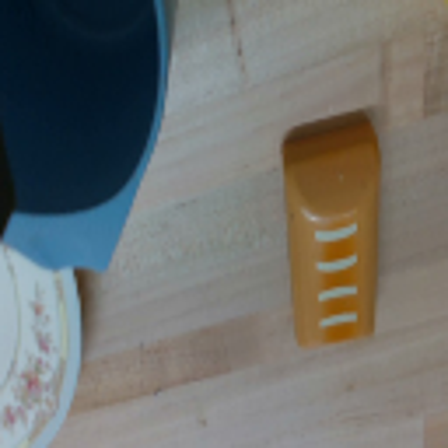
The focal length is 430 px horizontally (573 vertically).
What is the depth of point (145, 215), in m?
0.237
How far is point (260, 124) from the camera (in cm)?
21.8
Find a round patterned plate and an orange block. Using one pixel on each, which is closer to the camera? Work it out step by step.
Round patterned plate: at (40, 313), depth: about 24.3 cm
Orange block: at (330, 169), depth: about 21.2 cm
Depths: 21.2 < 24.3
Closer: orange block
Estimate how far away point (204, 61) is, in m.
0.203
